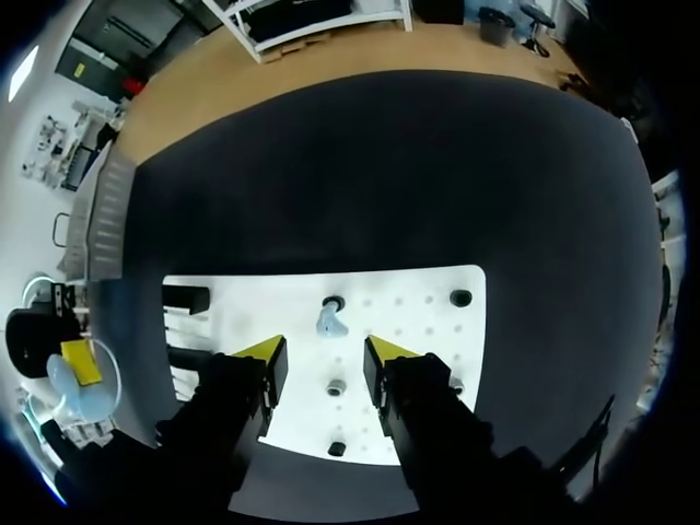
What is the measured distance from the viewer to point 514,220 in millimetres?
129

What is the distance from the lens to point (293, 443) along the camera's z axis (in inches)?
5.88

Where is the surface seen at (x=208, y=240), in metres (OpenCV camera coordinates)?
(-0.121, -0.015, 0.199)

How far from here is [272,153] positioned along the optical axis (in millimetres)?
189

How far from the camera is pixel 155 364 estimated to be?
214 mm

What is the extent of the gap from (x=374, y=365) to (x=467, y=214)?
117 mm

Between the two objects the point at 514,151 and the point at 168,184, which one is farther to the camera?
the point at 168,184

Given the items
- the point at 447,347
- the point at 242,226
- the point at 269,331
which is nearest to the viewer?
the point at 447,347

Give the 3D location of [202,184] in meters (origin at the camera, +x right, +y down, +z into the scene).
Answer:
(-0.142, -0.077, 0.211)

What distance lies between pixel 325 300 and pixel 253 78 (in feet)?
5.961

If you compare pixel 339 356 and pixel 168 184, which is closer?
pixel 339 356

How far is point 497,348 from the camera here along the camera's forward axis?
12.3 centimetres

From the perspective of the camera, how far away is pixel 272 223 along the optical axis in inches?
7.08

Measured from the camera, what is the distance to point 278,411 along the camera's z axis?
0.156m

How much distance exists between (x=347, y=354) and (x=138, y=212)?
354 mm

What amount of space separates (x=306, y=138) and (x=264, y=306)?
0.472 feet

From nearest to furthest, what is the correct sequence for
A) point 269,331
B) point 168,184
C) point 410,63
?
point 269,331, point 168,184, point 410,63

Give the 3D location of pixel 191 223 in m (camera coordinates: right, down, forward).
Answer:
(-0.150, -0.034, 0.209)

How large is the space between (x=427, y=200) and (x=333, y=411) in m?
0.168

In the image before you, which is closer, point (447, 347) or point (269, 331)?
point (447, 347)

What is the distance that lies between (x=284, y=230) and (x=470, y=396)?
0.616ft

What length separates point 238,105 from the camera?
4.036ft

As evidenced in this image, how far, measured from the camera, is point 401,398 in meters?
0.066
